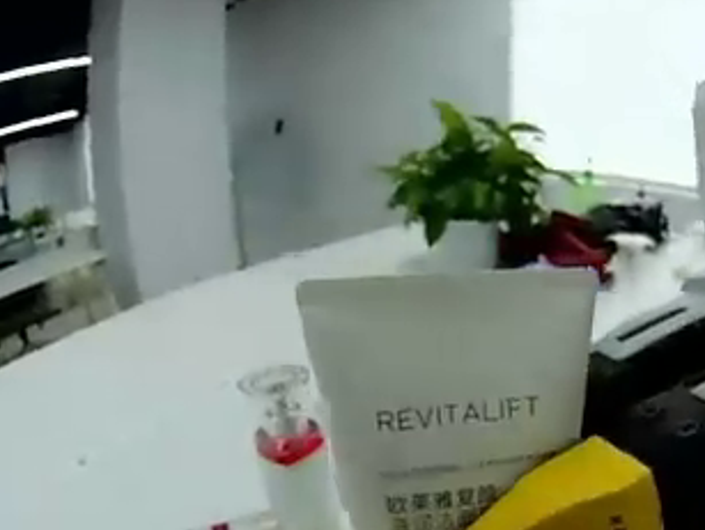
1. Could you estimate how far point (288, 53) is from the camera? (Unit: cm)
318 centimeters
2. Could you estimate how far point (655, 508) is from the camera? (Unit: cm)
7 centimeters
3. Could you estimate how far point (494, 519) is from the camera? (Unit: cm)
8 centimeters
